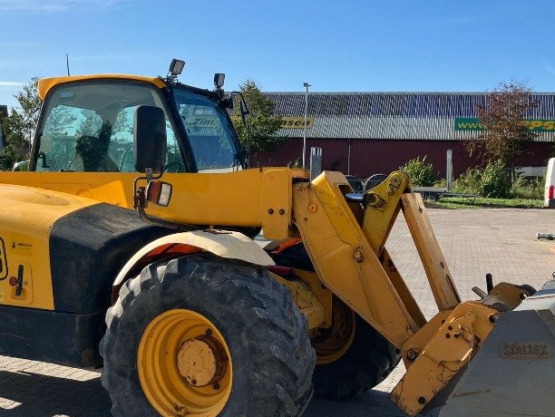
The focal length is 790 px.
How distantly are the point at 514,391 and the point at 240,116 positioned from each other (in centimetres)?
373

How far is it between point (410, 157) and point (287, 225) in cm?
4352

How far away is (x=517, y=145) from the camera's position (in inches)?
1704

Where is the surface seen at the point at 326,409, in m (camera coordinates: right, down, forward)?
(0.35, 1.45, 5.69)

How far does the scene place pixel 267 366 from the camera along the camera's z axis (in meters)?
4.07

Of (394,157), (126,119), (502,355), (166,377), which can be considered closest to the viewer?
(502,355)

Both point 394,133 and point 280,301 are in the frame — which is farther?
point 394,133

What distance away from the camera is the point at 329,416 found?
5.53 m

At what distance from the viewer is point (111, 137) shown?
547 cm

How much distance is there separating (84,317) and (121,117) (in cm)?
150

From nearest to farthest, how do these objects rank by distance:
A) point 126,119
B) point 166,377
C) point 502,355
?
point 502,355, point 166,377, point 126,119

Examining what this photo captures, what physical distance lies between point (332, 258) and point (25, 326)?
1.95 metres

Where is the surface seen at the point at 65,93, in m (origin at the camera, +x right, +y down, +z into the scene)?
(-1.53, -0.83, 5.64)

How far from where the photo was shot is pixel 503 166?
41.8m

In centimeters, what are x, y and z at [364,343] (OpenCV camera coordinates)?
(62, 97, 568)

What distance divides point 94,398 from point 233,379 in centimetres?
202

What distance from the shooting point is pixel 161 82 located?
535cm

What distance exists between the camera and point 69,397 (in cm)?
579

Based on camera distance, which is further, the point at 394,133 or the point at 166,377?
the point at 394,133

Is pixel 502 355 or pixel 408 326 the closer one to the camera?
pixel 502 355

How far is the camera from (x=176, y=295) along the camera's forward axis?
169 inches

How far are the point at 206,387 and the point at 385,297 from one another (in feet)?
3.84

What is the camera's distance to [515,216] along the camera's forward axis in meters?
29.2
